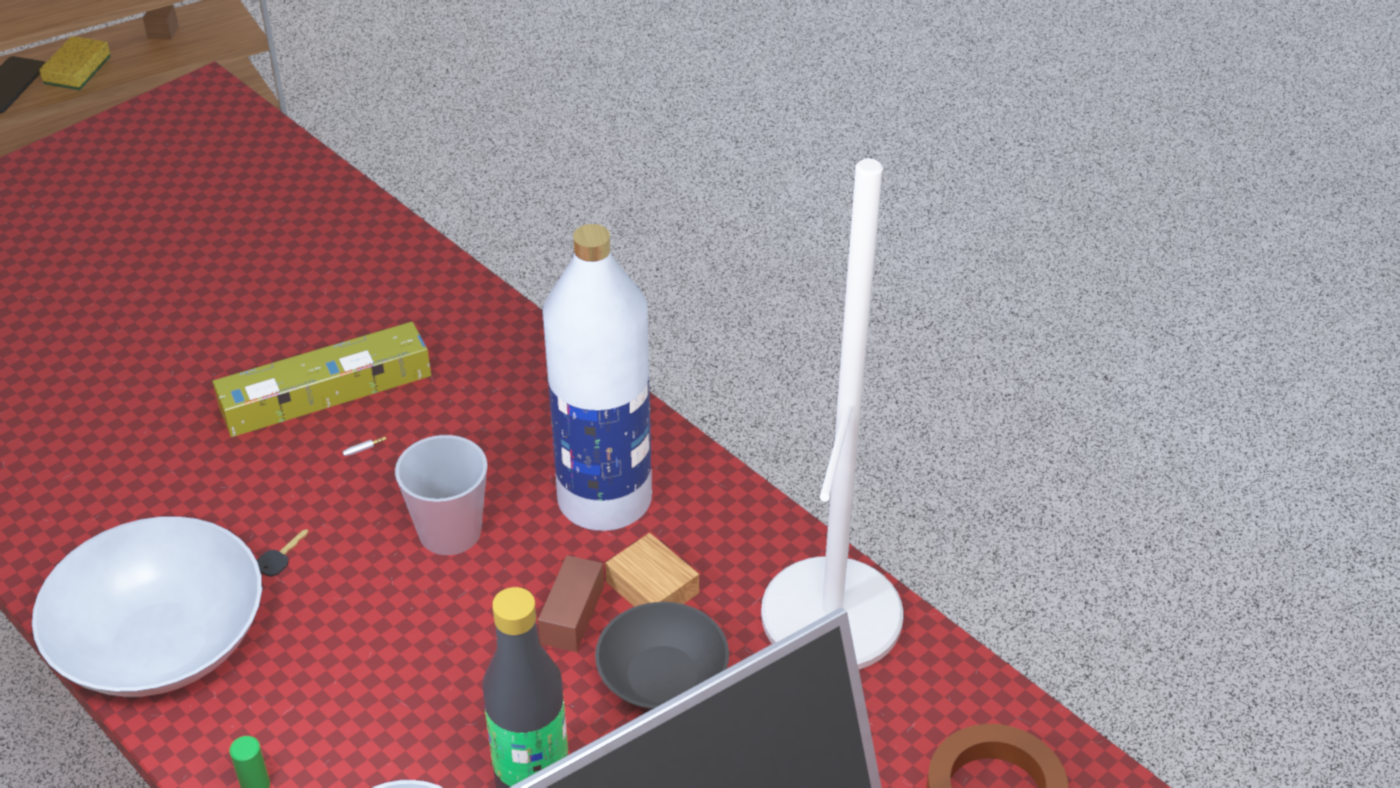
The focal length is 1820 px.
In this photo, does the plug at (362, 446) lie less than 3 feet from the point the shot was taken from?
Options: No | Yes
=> No
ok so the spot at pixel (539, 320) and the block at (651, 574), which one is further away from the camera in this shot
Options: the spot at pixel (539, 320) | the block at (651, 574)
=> the spot at pixel (539, 320)
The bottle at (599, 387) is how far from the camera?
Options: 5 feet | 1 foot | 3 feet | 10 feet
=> 5 feet
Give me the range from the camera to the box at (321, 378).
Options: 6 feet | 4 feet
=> 6 feet
